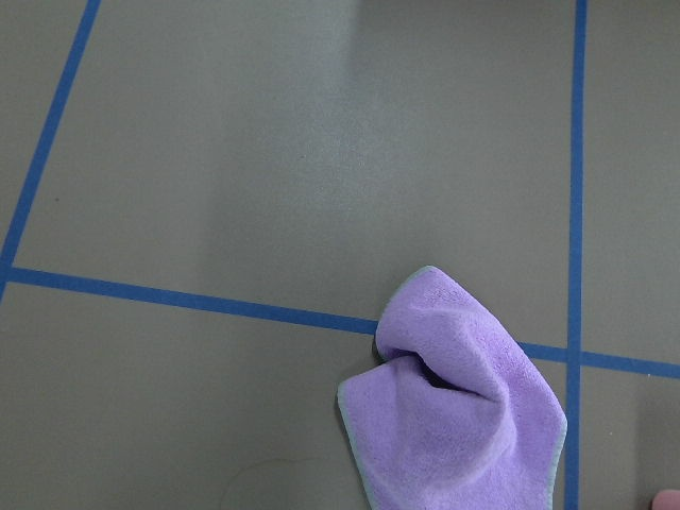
Q: What's the depth to point (311, 400)? I need it in m. Just the number.
A: 0.326
Q: Now determine: point (633, 23) or point (570, 375), which is farther from the camera?
A: point (633, 23)
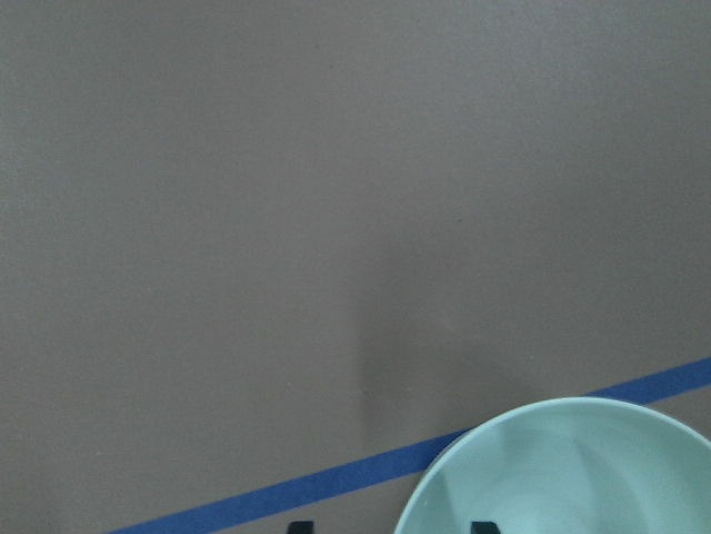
Q: What's the depth to point (573, 315)? I need it in m. Just the number.
A: 0.198
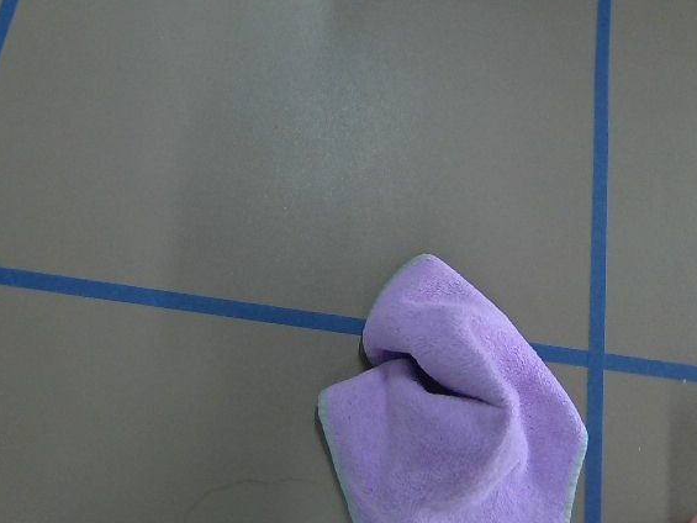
Q: What's the depth to point (503, 370)? I need it in m. Just the number.
A: 0.310
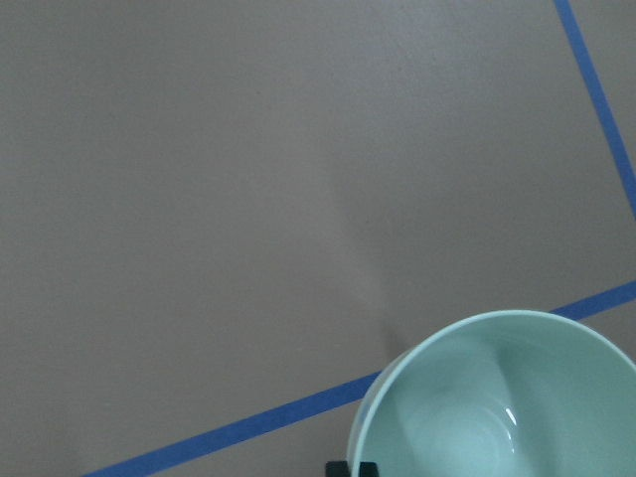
Q: What's the depth to point (171, 239)? I need it in m. Just the number.
A: 0.233
